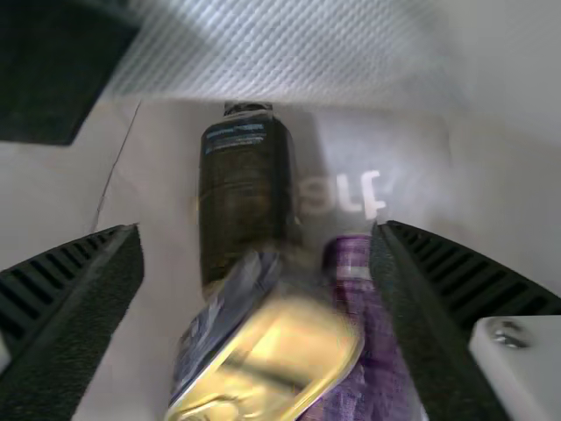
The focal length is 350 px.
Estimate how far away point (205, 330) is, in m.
0.148
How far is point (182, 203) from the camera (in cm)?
28.7
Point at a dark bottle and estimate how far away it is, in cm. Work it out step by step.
Pixel: (245, 193)
Edge pixels: (198, 195), (292, 191)
Size in the image = √((292 - 198)² + (195 - 191)²) = 94 px
Real size ≈ 6.2 cm
Distance from the camera = focal length × real size / size in the image = 350 × 6.2 / 94 = 23.1 cm
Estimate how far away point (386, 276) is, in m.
0.102
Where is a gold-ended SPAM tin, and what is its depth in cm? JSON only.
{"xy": [276, 351], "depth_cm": 13.8}
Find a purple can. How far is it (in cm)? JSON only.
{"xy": [372, 351], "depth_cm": 16.2}
